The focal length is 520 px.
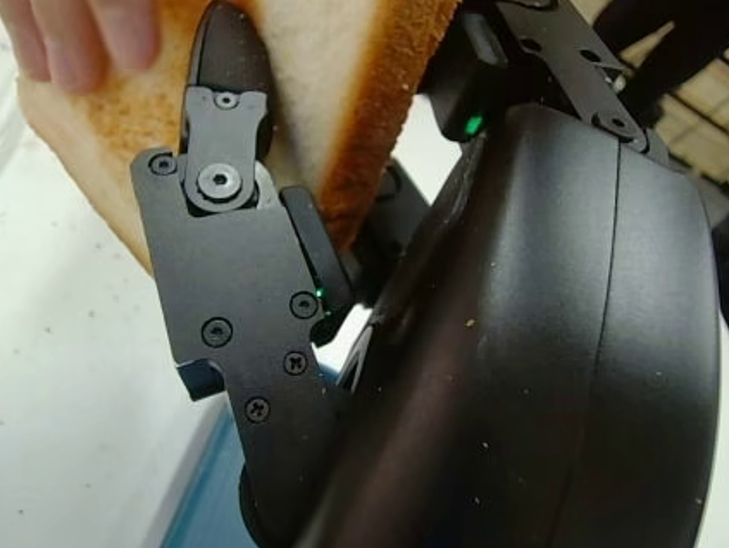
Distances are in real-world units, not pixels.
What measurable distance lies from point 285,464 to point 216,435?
6.33 inches

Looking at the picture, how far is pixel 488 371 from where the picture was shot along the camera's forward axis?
0.186 feet

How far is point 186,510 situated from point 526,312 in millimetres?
180

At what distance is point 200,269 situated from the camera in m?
0.07

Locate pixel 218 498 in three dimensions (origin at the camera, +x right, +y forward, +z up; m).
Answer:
(-0.056, 0.206, -0.086)

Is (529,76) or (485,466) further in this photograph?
(529,76)

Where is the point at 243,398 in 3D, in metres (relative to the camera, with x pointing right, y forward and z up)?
(-0.016, 0.069, -0.016)

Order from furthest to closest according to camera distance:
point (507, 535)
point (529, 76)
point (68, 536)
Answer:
point (68, 536), point (529, 76), point (507, 535)

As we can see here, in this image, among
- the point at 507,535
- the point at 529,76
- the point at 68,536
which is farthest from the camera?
the point at 68,536

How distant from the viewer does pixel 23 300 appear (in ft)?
0.67

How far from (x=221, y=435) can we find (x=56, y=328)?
0.260 ft

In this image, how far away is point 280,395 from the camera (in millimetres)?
70

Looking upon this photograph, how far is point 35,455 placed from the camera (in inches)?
7.18

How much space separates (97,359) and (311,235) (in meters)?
0.17

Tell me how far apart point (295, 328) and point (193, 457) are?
0.534ft

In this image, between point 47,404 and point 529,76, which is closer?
point 529,76

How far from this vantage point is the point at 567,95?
0.283 feet

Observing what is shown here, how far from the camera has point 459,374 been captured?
5.7 centimetres

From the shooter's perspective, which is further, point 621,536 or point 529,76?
point 529,76

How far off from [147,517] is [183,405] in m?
0.04

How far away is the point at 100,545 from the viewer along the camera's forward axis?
0.18 meters

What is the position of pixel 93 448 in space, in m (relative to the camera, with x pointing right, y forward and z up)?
(-0.099, 0.193, -0.064)

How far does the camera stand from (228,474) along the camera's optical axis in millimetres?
211
